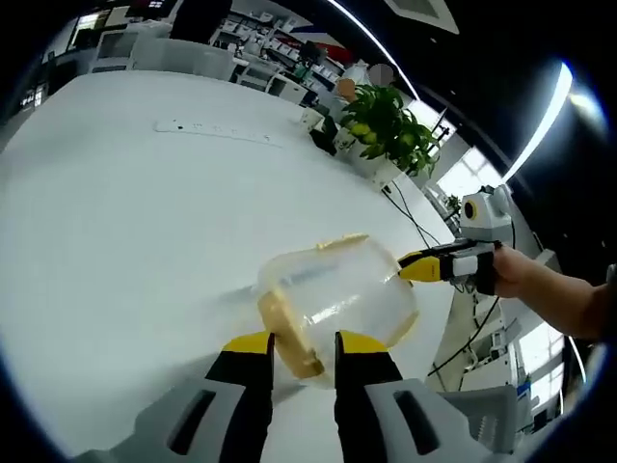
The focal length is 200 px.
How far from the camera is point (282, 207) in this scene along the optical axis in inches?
11.95

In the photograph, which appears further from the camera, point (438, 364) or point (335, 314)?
point (438, 364)

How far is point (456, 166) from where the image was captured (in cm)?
422.1

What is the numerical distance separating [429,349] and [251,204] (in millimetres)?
407

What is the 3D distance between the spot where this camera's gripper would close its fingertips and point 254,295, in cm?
8.3

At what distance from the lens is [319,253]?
0.520 ft

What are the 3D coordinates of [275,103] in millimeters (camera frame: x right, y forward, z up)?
(-126, 720, 571)

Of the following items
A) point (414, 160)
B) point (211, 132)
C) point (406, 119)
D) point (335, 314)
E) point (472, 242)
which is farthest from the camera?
point (414, 160)

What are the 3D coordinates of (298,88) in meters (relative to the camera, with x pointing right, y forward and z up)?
(-0.099, 2.475, 2.280)

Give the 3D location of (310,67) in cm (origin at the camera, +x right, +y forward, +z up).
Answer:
(12.2, 305.2, 349.4)

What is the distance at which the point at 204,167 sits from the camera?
0.262 m

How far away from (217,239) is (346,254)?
0.443 ft

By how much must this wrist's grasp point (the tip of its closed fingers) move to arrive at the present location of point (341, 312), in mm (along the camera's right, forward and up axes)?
(28, 11, -1)

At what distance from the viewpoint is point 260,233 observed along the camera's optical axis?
0.247 metres

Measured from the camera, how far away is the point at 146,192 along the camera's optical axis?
7.10 inches

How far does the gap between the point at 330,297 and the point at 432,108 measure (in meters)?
6.788

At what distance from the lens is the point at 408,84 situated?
415.8 centimetres

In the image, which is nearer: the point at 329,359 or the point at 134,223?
the point at 329,359

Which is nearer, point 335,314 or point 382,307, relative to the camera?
point 335,314

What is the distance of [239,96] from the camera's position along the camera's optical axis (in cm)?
57.0

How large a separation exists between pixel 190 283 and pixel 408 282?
0.231 m

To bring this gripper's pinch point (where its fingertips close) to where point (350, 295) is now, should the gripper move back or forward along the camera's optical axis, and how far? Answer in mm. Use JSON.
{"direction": "forward", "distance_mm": 25}

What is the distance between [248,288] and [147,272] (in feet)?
0.334

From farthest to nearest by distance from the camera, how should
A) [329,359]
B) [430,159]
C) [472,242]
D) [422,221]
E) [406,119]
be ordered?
[422,221]
[430,159]
[406,119]
[472,242]
[329,359]

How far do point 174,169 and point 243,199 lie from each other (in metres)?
0.110

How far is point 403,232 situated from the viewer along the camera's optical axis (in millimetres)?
557

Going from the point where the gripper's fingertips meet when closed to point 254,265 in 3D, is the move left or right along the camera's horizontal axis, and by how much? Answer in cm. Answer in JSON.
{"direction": "left", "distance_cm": 5.1}
